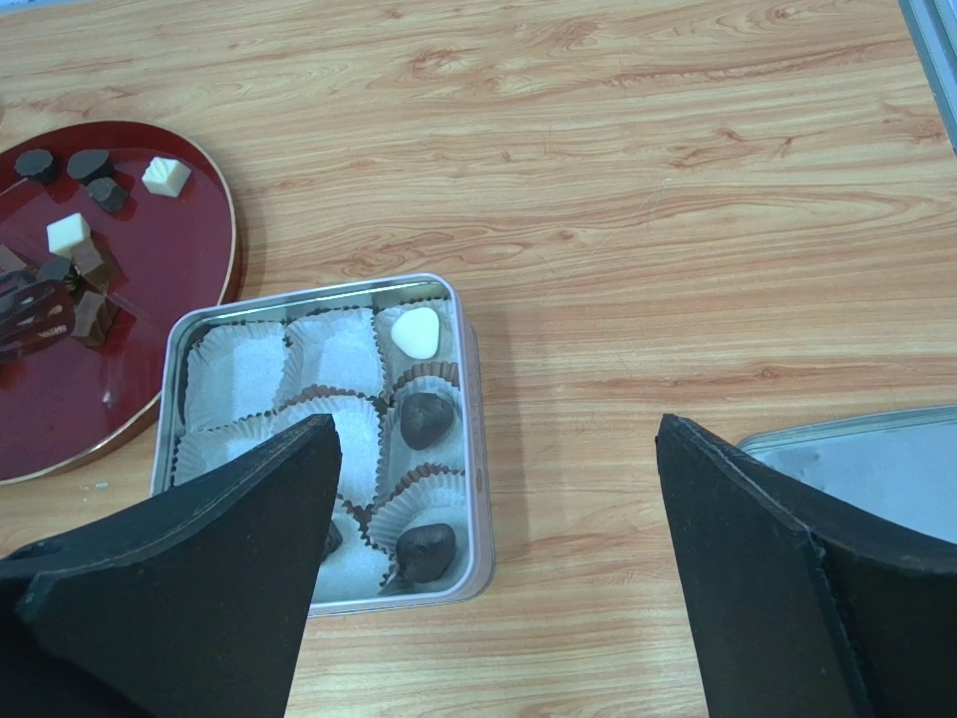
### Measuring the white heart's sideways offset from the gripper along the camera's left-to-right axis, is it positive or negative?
Negative.

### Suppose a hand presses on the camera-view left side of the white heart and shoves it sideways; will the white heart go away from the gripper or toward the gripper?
Toward the gripper.

